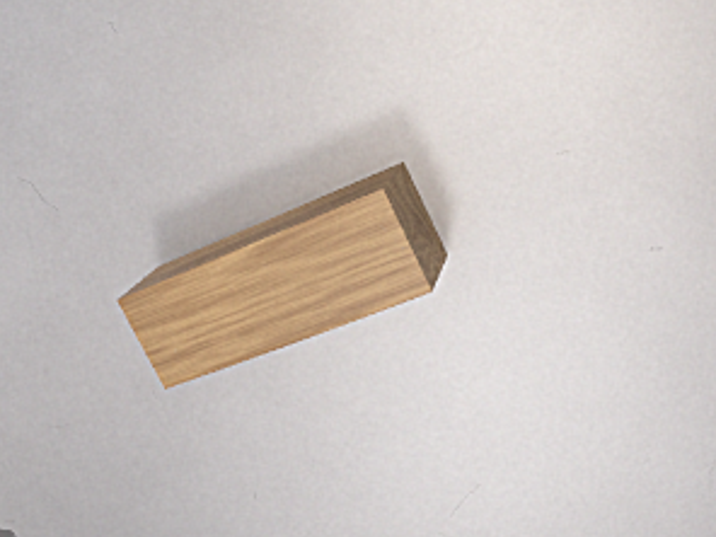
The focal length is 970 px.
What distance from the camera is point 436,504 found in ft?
0.811

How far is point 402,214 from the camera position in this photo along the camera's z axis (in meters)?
0.202

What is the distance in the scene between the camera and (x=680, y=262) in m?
0.211

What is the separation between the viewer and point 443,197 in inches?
8.60

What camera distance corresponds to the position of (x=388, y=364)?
236mm

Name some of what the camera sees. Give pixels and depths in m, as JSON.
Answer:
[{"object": "block", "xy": [289, 279], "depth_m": 0.208}]

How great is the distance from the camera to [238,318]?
0.703 ft

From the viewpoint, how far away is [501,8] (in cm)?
20.1

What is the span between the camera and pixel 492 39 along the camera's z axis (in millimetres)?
204
